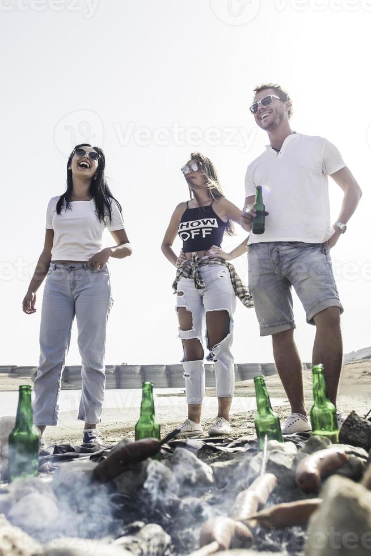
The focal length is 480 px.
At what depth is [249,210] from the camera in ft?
11.3

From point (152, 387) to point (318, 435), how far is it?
0.85 meters

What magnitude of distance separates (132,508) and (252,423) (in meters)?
3.39

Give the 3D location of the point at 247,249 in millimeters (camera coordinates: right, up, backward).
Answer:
(467, 216, -3646)

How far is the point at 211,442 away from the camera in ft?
9.32

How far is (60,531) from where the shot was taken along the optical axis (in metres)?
1.60

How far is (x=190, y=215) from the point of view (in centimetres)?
432

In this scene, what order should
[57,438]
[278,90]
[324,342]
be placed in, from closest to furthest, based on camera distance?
[324,342] → [278,90] → [57,438]

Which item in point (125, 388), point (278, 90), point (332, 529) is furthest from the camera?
point (125, 388)

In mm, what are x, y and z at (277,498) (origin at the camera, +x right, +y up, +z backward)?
(340, -812, -1786)

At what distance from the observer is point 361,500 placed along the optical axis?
108 centimetres

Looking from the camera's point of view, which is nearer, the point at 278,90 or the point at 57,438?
the point at 278,90

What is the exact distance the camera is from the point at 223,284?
13.0 feet

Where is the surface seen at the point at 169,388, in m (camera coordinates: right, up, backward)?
(-0.50, -3.54, -15.56)

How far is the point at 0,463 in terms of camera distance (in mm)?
2434

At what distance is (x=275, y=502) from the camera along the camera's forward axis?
175 cm

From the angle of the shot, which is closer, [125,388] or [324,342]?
[324,342]

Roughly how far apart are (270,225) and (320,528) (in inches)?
104

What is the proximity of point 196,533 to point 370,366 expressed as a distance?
11.8 meters

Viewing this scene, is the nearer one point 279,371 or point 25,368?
point 279,371

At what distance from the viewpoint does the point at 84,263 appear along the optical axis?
11.8 ft

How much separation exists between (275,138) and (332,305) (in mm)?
1416

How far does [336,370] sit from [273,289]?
712 mm
